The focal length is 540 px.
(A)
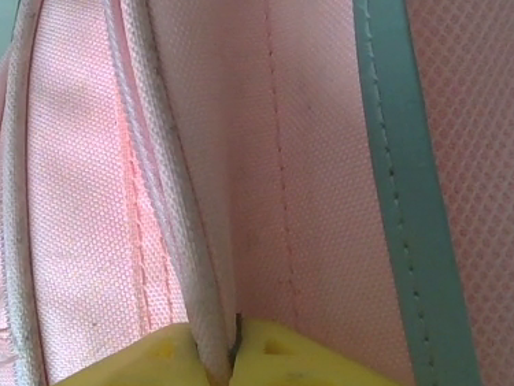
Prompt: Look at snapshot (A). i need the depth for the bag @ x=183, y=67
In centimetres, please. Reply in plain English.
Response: The bag @ x=183, y=67 sits 9.4 cm from the camera.

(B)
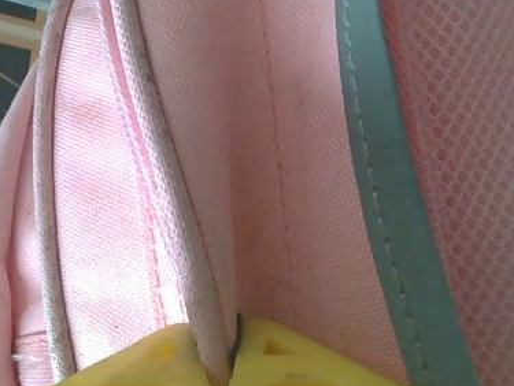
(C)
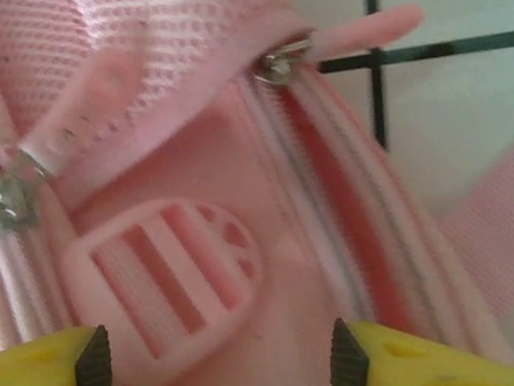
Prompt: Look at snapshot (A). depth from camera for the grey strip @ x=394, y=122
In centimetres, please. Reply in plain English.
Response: The grey strip @ x=394, y=122 lies at roughly 9.8 cm from the camera.

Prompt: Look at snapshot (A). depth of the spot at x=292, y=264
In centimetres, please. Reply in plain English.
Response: Relative to the camera, the spot at x=292, y=264 sits at a depth of 10.1 cm.

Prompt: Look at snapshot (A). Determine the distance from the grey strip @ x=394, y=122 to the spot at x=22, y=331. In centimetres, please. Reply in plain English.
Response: The straight-line distance between the grey strip @ x=394, y=122 and the spot at x=22, y=331 is 8.3 cm.

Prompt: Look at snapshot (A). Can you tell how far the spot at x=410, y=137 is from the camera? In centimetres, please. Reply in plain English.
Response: Judging by eye, the spot at x=410, y=137 is 9.7 cm from the camera.

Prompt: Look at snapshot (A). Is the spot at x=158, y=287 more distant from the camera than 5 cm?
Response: Yes.

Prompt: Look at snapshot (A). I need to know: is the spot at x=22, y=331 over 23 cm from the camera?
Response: No.

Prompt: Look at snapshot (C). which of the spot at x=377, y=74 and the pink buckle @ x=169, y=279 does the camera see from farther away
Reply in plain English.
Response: Of the spot at x=377, y=74 and the pink buckle @ x=169, y=279, the more distant from the viewpoint is the spot at x=377, y=74.

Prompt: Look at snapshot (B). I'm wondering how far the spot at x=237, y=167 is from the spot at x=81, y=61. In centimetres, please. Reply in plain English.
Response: Between the spot at x=81, y=61 and the spot at x=237, y=167, the distance is 4.3 cm.

